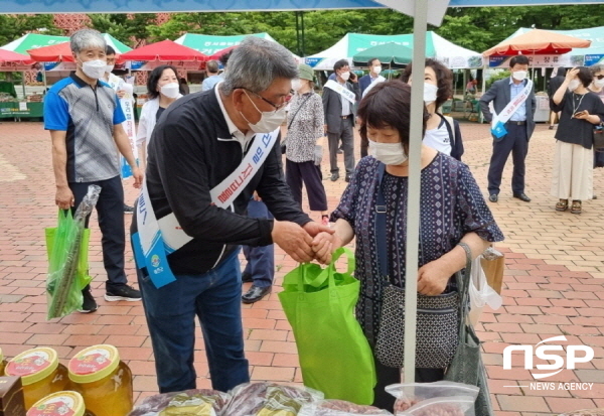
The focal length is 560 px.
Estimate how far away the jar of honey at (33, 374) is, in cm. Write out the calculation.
Edge pixels: (5, 375), (55, 350)
Actual span ≈ 17.5 cm
Span in the image = √((55 − 5)² + (375 − 350)²) = 56 px
Distance = focal length × actual span ÷ span in the image = 560 × 17.5 ÷ 56 = 175.0 cm
